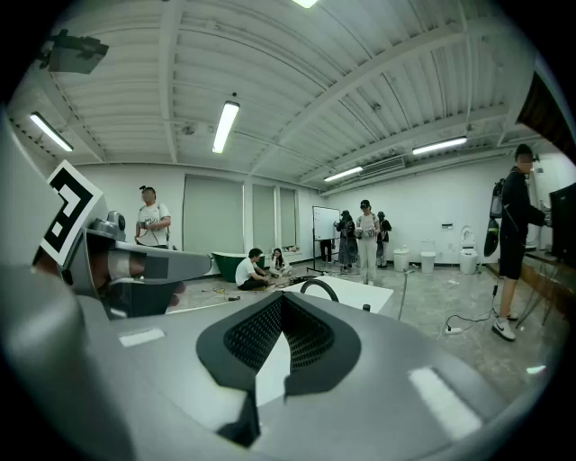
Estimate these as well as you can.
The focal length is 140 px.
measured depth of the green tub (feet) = 8.7
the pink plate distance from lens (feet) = Not in view
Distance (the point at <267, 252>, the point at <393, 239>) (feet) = 11.8
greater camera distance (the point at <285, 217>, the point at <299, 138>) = point at <285, 217>
